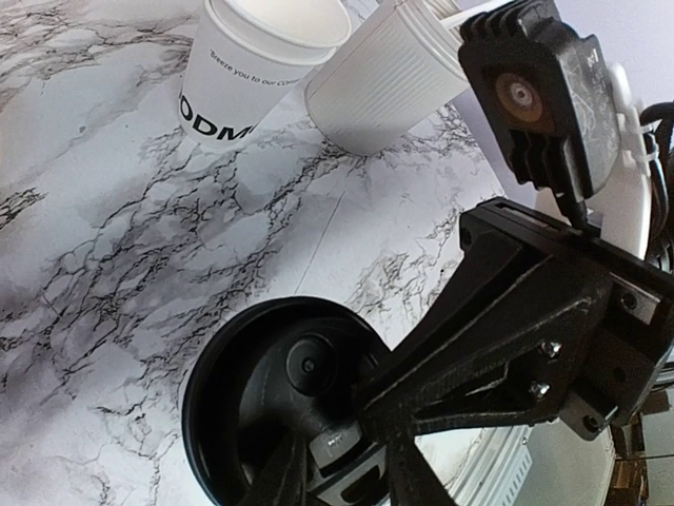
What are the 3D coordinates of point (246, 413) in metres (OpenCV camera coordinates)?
(-0.028, 0.045, 0.095)

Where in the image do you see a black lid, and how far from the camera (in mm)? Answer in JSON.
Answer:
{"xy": [264, 391], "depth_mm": 100}

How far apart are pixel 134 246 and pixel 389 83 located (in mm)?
223

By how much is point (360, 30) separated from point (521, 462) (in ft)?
1.69

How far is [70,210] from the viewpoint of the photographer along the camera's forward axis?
175mm

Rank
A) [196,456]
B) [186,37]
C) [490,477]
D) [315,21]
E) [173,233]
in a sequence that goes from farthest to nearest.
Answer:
[490,477], [186,37], [173,233], [315,21], [196,456]

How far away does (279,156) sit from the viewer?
0.28 metres

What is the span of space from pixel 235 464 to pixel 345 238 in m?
0.23

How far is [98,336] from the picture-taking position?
0.17 m

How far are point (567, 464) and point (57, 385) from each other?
67.1 cm

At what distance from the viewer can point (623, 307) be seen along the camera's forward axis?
0.299 feet

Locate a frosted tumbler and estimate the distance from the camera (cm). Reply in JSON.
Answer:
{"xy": [384, 79], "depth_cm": 26.0}

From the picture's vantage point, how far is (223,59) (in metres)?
0.17

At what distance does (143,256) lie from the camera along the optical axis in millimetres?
199

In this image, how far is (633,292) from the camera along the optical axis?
0.09m

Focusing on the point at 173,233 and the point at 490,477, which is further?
the point at 490,477

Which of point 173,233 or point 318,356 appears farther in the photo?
point 173,233

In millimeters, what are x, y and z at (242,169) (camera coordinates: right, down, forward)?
(-78, -70, 261)

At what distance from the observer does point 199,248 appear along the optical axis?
223 mm
